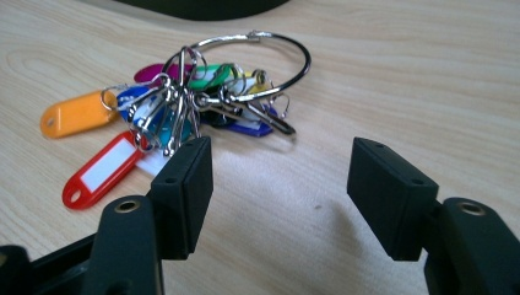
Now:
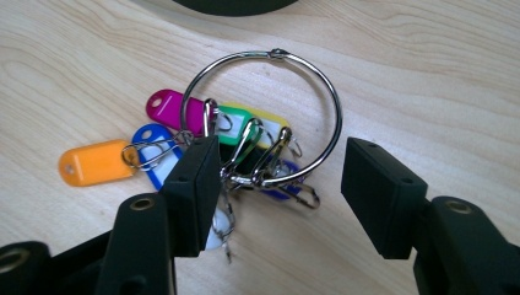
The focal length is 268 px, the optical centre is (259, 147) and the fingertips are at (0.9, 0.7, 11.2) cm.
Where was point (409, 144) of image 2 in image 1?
[384, 88]
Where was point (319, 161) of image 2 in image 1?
[288, 81]
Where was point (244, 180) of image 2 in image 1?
[214, 100]
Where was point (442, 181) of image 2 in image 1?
[427, 115]
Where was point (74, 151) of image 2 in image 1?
[58, 104]
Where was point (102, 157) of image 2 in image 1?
[83, 106]
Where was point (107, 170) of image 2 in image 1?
[84, 117]
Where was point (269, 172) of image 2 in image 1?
[237, 92]
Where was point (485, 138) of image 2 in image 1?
[461, 79]
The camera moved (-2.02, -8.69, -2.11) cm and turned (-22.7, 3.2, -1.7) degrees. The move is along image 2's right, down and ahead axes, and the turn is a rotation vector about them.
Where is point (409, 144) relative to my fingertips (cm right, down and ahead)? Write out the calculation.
Same point in image 1: (384, 88)
Lens distortion: small
Without the rotation = (384, 88) rotated by (22.7, -3.2, 1.7) degrees = (391, -33)
Disparity in y = -33 - 144 = -177 px
Pixels from centre = -33 - 147 = -180 px
Depth = (focal length * move down - pixels from centre * move ahead) / disparity = (268 * (-8.69) - (-180) * (-2.11)) / (-177) = (-2328.92 - 379.8) / (-177) = -2708.72 / (-177) = 15.3 cm
Right of the camera = (x - centre x) * depth / focal length = (409 - 259) * 15.3 / 268 = 8.6 cm
Down from the camera = (y - centre y) * depth / focal length = (144 - 147) * 15.3 / 268 = -0.2 cm
Offset = (right, down, depth) - fingertips = (8.6, -0.2, 15.3) - (0.9, 0.7, 11.2) = (7.7, -0.9, 4.1) cm
Between the fingers? no
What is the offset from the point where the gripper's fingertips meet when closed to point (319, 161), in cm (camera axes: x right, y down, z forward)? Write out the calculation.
Same point in image 1: (288, 81)
Lens distortion: small
Without the rotation = (288, 81) rotated by (22.7, -3.2, 1.7) degrees = (281, -50)
Disparity in y = -50 - 161 = -211 px
Pixels from centre = -50 - 147 = -197 px
Depth = (focal length * move down - pixels from centre * move ahead) / disparity = (268 * (-8.69) - (-197) * (-2.11)) / (-211) = (-2328.92 - 415.67) / (-211) = -2744.59 / (-211) = 13.0 cm
Right of the camera = (x - centre x) * depth / focal length = (319 - 259) * 13.0 / 268 = 2.9 cm
Down from the camera = (y - centre y) * depth / focal length = (161 - 147) * 13.0 / 268 = 0.7 cm
Offset = (right, down, depth) - fingertips = (2.9, 0.7, 13.0) - (0.9, 0.7, 11.2) = (2.0, 0.0, 1.8) cm
Between the fingers? no
